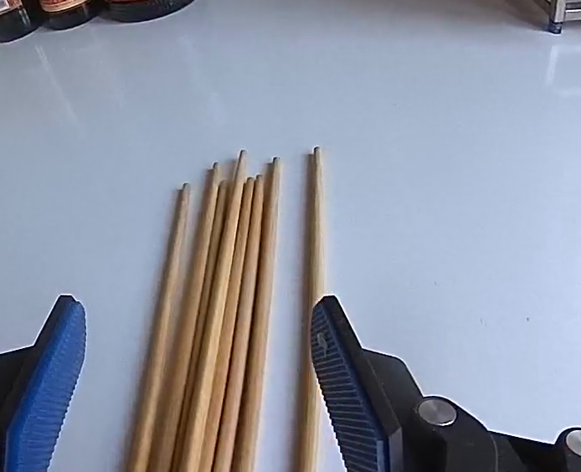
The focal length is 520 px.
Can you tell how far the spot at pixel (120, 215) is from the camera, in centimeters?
28.3cm
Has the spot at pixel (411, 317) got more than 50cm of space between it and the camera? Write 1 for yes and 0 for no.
0
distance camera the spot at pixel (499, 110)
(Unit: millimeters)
306mm
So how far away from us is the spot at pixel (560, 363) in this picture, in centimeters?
20.1cm
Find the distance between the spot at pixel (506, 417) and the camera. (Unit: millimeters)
191mm
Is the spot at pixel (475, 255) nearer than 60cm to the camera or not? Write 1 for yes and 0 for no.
1
